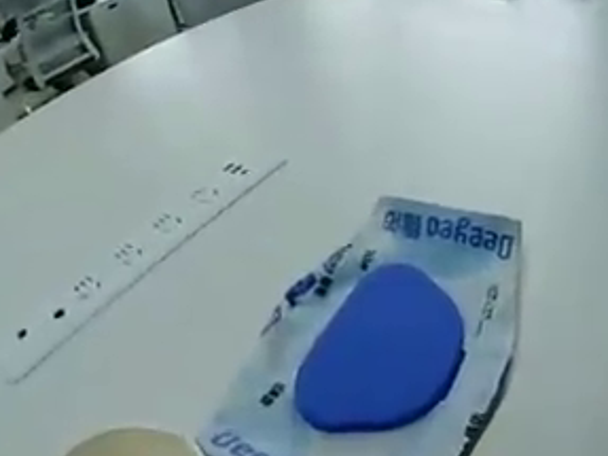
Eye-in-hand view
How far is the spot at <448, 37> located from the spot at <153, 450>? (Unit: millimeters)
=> ~719 mm
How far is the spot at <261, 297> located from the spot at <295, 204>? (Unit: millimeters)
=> ~97 mm
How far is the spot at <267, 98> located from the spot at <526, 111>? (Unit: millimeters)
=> ~298 mm
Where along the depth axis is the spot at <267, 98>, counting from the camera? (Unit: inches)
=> ~20.6 in
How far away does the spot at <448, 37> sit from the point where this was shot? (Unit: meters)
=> ~0.658 m
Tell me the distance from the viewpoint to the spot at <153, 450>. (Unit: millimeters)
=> ~118 mm
